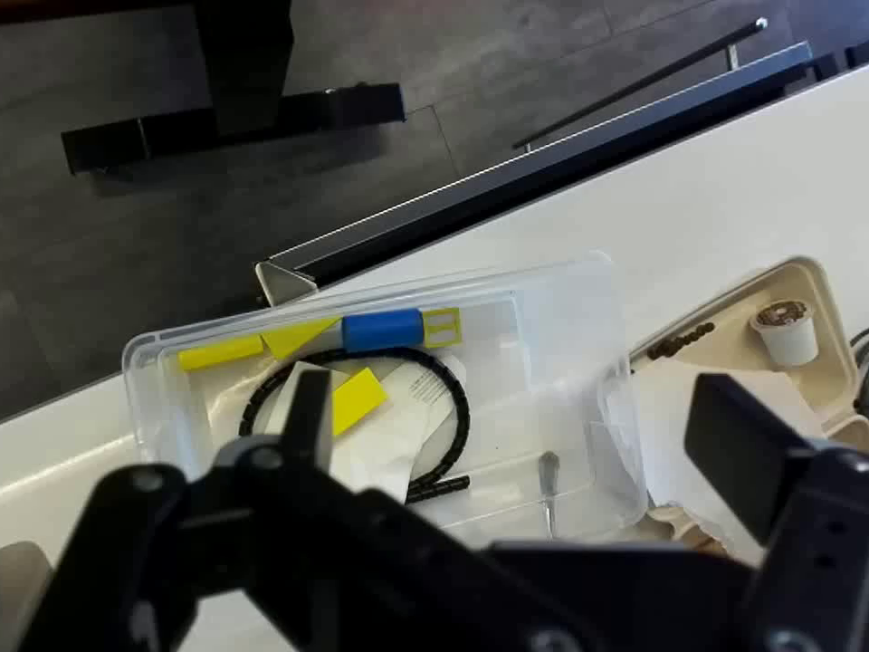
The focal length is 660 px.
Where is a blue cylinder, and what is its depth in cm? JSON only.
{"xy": [384, 330], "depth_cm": 51.8}
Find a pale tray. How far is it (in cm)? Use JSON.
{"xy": [733, 312], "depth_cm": 60.3}
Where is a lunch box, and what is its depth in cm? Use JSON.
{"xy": [557, 399], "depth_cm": 58.4}
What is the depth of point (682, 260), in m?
0.604
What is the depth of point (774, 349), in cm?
60.2
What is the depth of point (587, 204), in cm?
58.2
